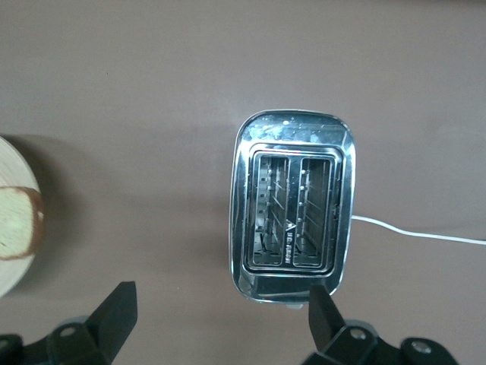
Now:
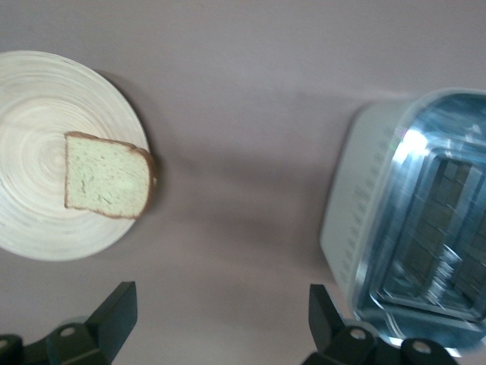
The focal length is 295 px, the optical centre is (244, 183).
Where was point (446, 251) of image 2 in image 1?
[287, 223]
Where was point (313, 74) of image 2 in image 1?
[202, 111]
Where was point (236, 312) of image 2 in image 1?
[176, 318]
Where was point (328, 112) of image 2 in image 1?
[219, 138]
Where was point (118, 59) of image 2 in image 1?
[48, 120]
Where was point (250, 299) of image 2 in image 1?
[186, 303]
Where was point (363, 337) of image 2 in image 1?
on the gripper
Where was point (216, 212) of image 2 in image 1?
[144, 232]
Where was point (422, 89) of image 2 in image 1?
hidden
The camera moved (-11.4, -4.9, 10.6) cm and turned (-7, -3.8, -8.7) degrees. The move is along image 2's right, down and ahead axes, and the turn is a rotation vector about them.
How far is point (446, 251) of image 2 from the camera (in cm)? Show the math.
Match in image 1: (287, 223)
Lens distortion: small
Without the rotation = (287, 223) rotated by (7, 3.8, 8.7) degrees = (303, 195)
Disparity in x = 303 - 446 = -143 px
Pixels from centre = 303 - 244 = 59 px
Depth = (focal length * move right - pixels from centre * move ahead) / disparity = (295 * (-11.4) - 59 * 10.6) / (-143) = (-3363 - 625.4) / (-143) = -3988.4 / (-143) = 27.9 cm
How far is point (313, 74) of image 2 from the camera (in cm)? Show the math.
Match in image 1: (202, 111)
Lens distortion: small
Without the rotation = (202, 111) rotated by (7, 3.8, 8.7) degrees = (235, 68)
Disparity in x = 235 - 313 = -78 px
Pixels from centre = 235 - 244 = -9 px
Depth = (focal length * move right - pixels from centre * move ahead) / disparity = (295 * (-11.4) - (-9) * 10.6) / (-78) = (-3363 - (-95.4)) / (-78) = -3267.6 / (-78) = 41.9 cm
